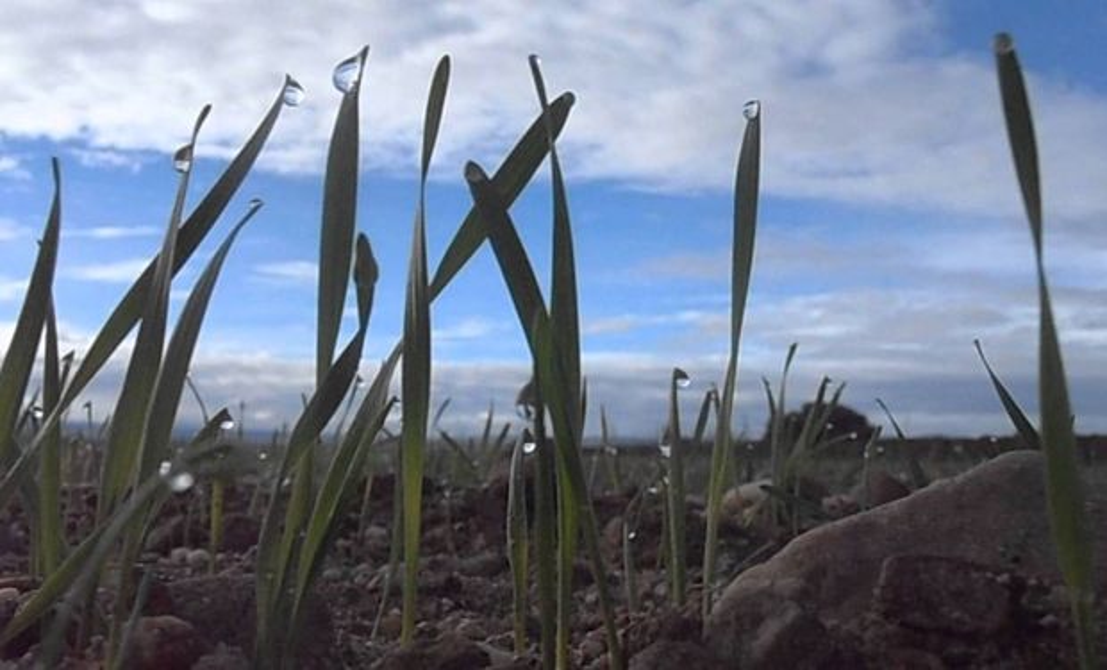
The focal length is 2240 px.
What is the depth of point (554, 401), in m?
0.327
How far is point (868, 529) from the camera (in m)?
0.351
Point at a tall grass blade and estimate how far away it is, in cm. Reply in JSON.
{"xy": [416, 358], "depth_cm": 34.4}
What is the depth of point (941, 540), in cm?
34.6
